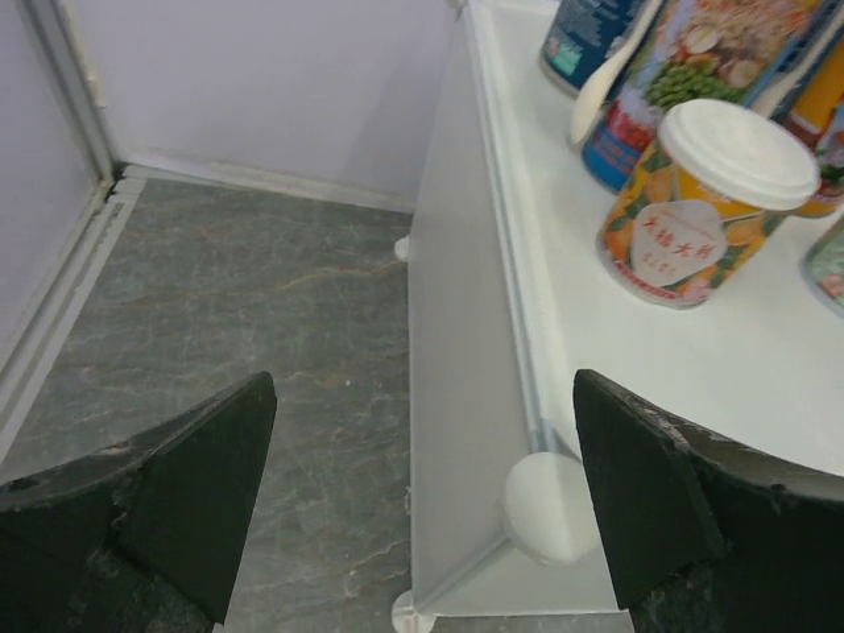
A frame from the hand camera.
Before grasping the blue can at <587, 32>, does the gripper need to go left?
no
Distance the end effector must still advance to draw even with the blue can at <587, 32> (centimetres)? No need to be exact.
26 centimetres ahead.
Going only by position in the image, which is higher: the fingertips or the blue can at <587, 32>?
In the image, the blue can at <587, 32> appears higher than the fingertips.
